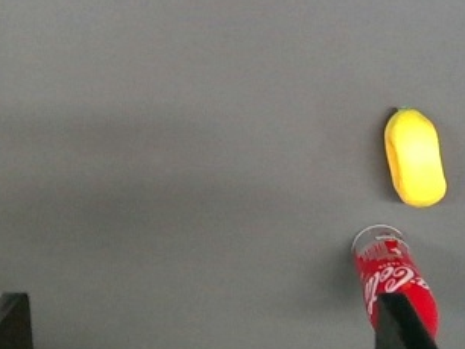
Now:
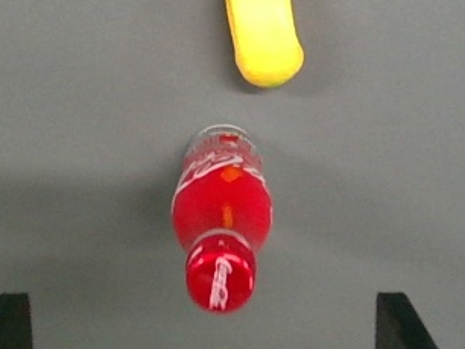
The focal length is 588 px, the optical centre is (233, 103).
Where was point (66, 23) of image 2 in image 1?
[268, 155]
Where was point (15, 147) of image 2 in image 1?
[230, 240]
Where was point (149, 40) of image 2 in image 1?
[328, 166]
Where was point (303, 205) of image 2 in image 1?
[439, 280]
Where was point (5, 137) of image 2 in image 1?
[223, 233]
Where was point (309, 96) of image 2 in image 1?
[445, 203]
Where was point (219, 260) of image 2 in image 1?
out of view
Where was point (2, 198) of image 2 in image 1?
[219, 274]
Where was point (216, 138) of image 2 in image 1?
[383, 242]
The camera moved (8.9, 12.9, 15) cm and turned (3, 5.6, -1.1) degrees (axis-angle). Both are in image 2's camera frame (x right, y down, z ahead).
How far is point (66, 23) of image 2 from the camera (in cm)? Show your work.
Match in image 1: (268, 155)
Lens distortion: small
With the camera's turn undone = (268, 155) rotated by (-3, -5.6, 1.1) degrees = (209, 186)
Disparity in y = 186 - 23 = 163 px
Pixels from centre = 186 - 103 = 83 px
Depth = (focal length * move down - pixels from centre * move ahead) / disparity = (588 * 12.9 - 83 * 15) / 163 = (7585.2 - 1245) / 163 = 6340.2 / 163 = 38.9 cm
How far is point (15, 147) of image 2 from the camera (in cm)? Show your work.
Match in image 1: (230, 240)
Lens distortion: small
With the camera's turn undone = (230, 240) rotated by (-3, -5.6, 1.1) degrees = (169, 273)
Disparity in x = 169 - 15 = 154 px
Pixels from centre = 169 - 233 = -64 px
Depth = (focal length * move right - pixels from centre * move ahead) / disparity = (588 * 8.9 - (-64) * 15) / 154 = (5233.2 - (-960)) / 154 = 6193.2 / 154 = 40.2 cm
